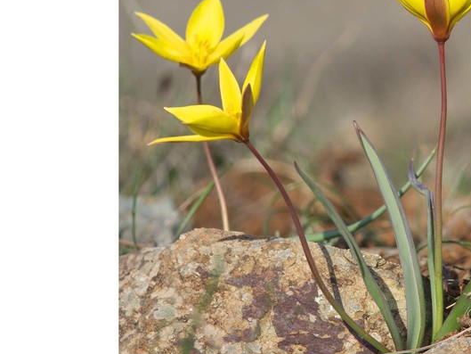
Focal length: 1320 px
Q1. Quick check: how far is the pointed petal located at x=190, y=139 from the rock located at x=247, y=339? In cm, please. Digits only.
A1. 11.1

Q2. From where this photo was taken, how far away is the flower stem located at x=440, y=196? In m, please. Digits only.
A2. 0.611

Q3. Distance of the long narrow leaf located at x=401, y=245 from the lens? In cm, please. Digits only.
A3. 62.6

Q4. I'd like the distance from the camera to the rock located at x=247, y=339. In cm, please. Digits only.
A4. 65.2

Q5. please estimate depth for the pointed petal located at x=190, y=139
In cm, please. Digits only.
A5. 60.8

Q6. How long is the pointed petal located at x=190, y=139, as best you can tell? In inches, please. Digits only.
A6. 1.5

